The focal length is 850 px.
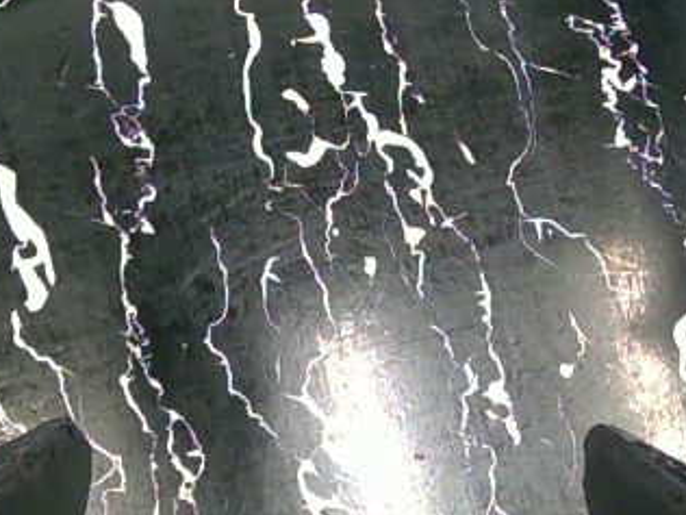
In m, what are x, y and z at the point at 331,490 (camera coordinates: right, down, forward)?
(-0.004, 0.088, 0.314)

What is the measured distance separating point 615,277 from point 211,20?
0.614ft

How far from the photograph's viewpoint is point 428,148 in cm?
33.4

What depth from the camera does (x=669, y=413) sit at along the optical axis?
1.129 feet

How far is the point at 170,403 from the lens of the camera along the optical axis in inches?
12.03

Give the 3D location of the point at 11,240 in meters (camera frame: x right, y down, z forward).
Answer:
(-0.117, -0.006, 0.300)

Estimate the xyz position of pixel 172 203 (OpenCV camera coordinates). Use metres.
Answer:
(-0.062, -0.019, 0.313)

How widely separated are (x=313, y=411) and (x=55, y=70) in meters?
0.154

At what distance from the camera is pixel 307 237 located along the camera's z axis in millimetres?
321

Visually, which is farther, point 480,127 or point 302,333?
point 480,127

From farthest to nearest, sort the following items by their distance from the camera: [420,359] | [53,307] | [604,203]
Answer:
[604,203]
[420,359]
[53,307]

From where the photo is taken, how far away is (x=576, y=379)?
337 millimetres

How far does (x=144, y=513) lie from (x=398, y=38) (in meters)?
0.203

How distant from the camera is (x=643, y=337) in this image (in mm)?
345

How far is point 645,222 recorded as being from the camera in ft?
1.146

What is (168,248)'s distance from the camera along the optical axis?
31.1 centimetres

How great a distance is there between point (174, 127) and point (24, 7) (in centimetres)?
6.6

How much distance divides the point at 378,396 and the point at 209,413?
64 millimetres

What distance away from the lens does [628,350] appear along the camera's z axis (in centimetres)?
34.3

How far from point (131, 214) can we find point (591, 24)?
7.84 inches

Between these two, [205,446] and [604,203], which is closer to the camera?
[205,446]

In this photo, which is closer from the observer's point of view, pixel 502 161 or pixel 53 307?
pixel 53 307

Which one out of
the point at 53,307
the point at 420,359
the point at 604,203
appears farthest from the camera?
the point at 604,203
